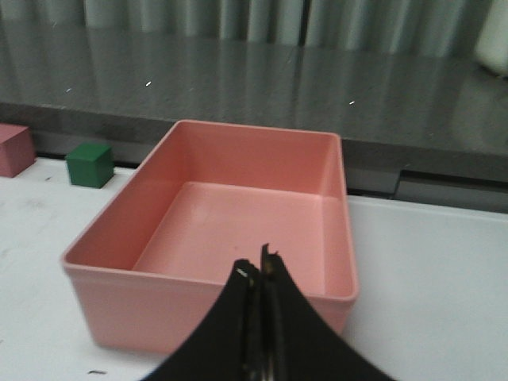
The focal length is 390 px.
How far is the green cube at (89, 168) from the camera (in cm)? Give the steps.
Actual size ~ 6.6 cm
Endpoints: (89, 144), (89, 186)
Size in pixels = 186 - 144 = 42 px
Depth = focal length * actual size / size in pixels = 390 * 6.6 / 42 = 61.3 cm
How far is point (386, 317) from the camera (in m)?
0.406
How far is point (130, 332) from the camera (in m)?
0.346
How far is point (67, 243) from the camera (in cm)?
48.8
